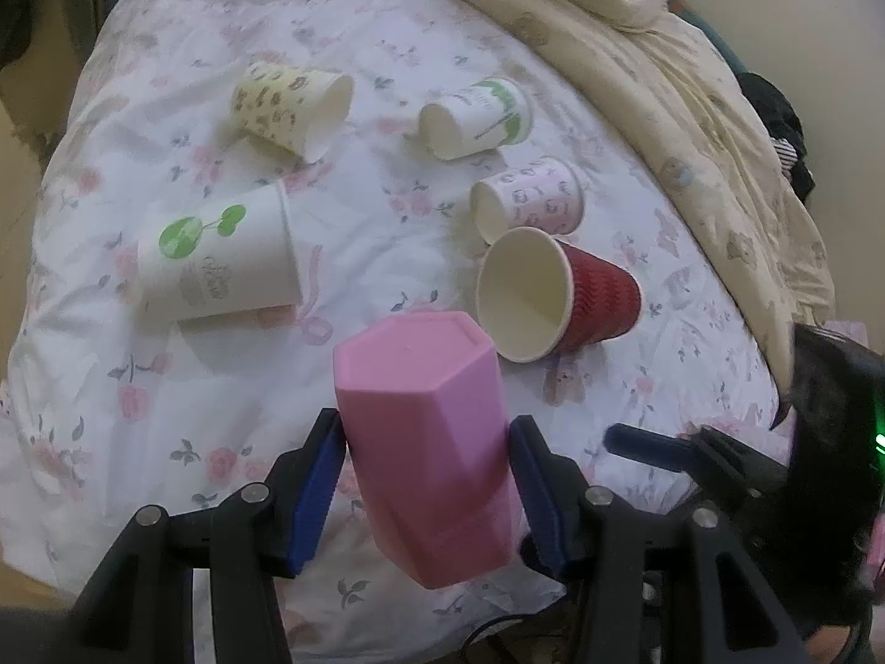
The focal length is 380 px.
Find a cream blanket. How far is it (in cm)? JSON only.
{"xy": [600, 23], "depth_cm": 41.7}
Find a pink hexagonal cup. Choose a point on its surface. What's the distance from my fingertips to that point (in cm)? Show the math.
Where the fingertips would meet: pixel (425, 424), depth ≈ 13.1 cm
Pink hexagonal cup: pixel (418, 382), depth ≈ 9.5 cm
Ahead = object depth - fingertip depth = 9.5 - 13.1 = -3.6 cm
Right of the fingertips ≈ -0.2 cm
Down from the fingertips ≈ -2.1 cm
Straight-line distance = √(ahead² + right² + down²) = √((-3.6)² + (-0.2)² + (-2.1)²) = 4.2 cm
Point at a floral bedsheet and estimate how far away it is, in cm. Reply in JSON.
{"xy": [117, 412], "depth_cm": 14.2}
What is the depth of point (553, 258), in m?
0.213
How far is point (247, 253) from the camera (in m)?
0.157
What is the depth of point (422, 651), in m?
0.172
